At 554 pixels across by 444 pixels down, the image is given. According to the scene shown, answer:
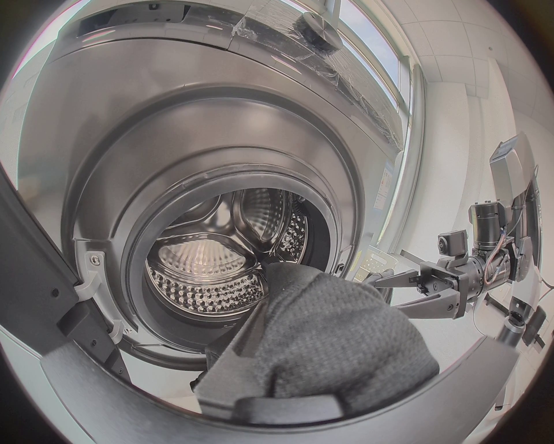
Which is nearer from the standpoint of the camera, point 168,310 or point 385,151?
point 168,310

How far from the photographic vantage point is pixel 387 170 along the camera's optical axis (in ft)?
0.852

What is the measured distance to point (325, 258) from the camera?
0.859 feet

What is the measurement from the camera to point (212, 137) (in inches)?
4.30

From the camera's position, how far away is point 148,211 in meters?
0.100

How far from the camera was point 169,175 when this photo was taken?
0.103m

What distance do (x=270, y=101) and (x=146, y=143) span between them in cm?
11.1

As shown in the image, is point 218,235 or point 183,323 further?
point 218,235

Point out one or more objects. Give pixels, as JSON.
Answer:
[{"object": "cloth", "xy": [341, 329]}]

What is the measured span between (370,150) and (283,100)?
0.172 meters

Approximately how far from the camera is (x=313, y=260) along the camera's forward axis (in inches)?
11.33

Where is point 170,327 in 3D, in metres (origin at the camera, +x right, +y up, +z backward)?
(-0.156, -0.157, -0.161)

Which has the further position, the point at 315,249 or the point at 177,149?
the point at 315,249

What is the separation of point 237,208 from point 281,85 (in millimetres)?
358

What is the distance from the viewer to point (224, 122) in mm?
108

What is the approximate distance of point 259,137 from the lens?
0.129 metres

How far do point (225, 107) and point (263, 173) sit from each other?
0.068 m

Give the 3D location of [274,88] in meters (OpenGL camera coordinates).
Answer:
(-0.001, 0.119, -0.107)
